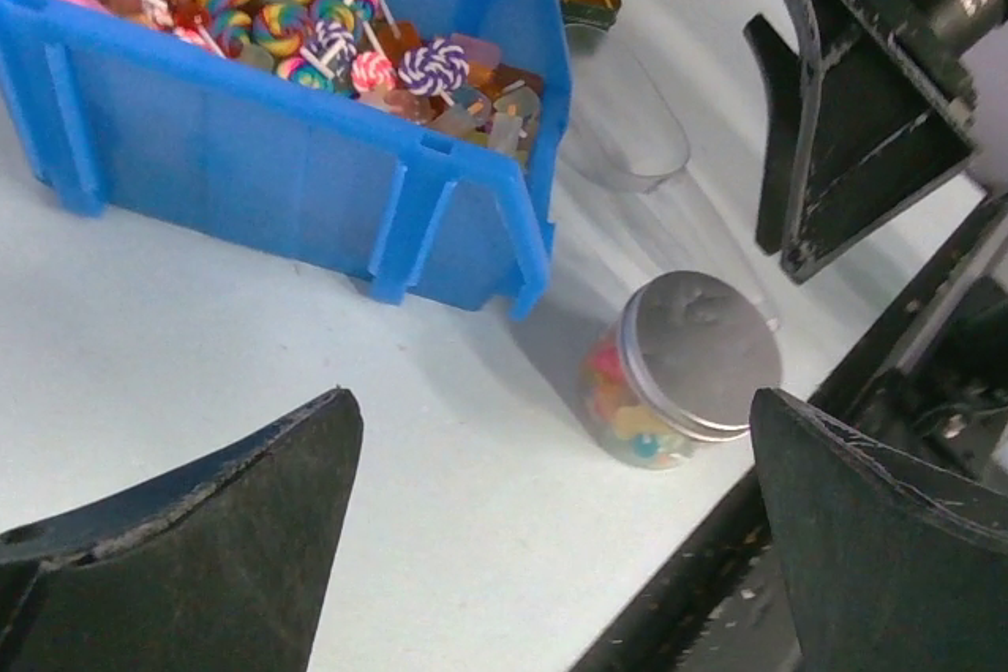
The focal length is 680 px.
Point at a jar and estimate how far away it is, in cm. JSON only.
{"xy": [683, 359], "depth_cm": 30.5}
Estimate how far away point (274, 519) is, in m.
0.105
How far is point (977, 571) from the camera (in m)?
0.068
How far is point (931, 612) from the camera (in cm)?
7.7
